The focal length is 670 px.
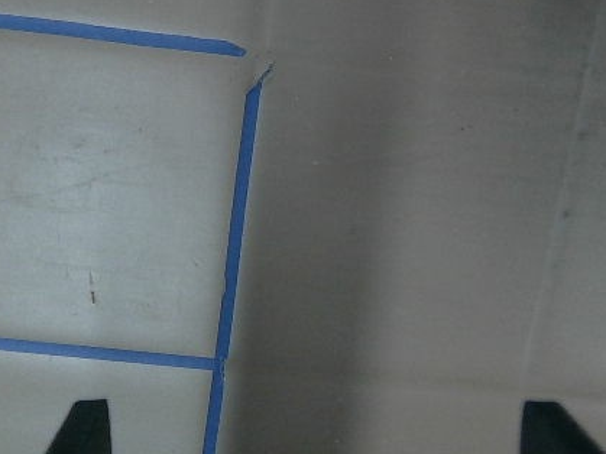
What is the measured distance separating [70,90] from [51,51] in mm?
30

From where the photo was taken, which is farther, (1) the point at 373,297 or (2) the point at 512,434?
(2) the point at 512,434

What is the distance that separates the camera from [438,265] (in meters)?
0.52

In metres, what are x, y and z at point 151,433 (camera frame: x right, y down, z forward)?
(-0.119, 0.161, 0.523)

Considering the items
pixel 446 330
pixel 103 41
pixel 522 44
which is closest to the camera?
pixel 103 41

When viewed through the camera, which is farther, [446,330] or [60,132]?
[446,330]

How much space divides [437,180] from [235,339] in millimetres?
194

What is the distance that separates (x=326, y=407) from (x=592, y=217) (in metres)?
0.25

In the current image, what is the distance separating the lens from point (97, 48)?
0.46 m

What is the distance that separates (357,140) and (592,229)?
0.19 m

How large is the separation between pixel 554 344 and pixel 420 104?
0.22 m

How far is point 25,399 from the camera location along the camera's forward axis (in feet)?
1.66

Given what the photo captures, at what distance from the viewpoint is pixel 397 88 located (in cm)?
48.8

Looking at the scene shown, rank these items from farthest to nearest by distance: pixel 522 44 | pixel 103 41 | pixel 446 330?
pixel 446 330 → pixel 522 44 → pixel 103 41

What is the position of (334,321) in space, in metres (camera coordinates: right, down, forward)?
(0.024, 0.072, 0.520)

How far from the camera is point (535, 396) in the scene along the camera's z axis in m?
0.55

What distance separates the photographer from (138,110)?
470 millimetres

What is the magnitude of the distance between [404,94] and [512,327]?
0.20 m

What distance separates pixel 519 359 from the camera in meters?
0.54

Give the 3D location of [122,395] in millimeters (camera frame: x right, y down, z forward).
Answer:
(-140, 130, 514)

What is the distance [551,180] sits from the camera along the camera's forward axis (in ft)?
1.69

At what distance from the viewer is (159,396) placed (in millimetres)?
517

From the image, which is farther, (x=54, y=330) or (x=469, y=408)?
(x=469, y=408)
